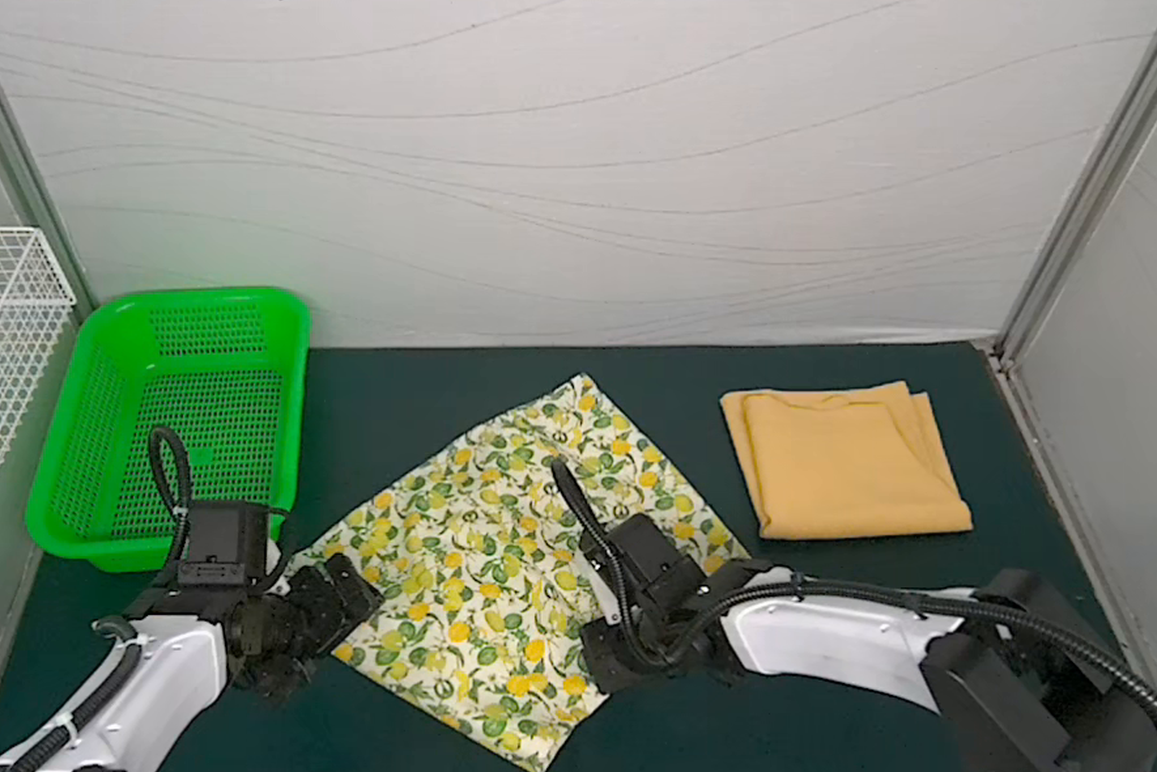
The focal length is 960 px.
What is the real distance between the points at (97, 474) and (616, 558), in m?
0.647
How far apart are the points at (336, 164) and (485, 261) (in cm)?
20.9
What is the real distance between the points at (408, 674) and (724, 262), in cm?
62.8
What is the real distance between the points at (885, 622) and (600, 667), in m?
0.328
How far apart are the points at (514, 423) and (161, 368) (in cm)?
45.0
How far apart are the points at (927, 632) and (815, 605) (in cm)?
9.3
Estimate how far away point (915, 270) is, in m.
1.187
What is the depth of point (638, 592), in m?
0.755
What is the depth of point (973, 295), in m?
1.221
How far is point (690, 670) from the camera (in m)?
0.694
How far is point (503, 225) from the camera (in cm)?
112.8
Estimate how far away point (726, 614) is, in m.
0.668
